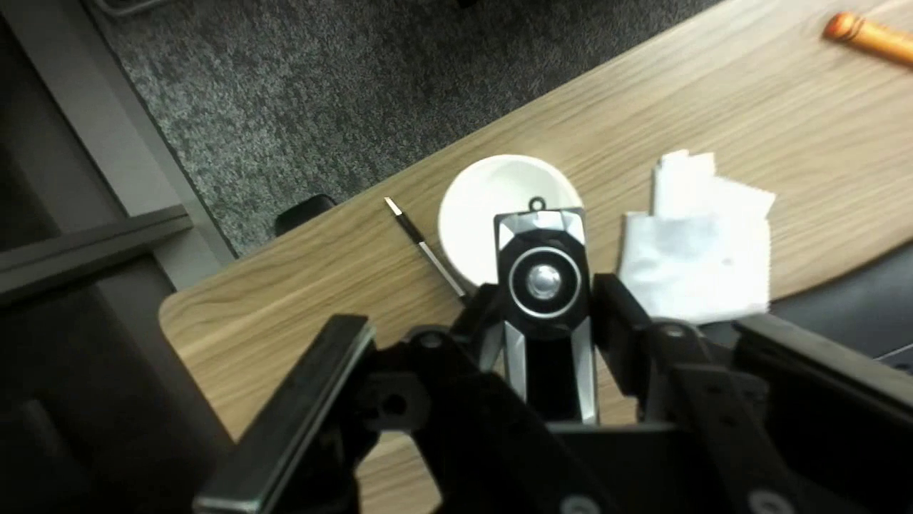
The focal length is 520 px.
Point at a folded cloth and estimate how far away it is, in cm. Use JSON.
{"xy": [702, 258], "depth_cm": 40.1}
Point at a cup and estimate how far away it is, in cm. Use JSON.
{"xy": [477, 217], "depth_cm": 32.8}
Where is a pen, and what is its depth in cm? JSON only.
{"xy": [426, 250], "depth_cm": 44.4}
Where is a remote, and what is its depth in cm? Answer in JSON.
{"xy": [544, 281], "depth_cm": 16.5}
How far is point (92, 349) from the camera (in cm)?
107.6
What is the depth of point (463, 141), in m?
0.43
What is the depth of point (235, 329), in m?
0.51
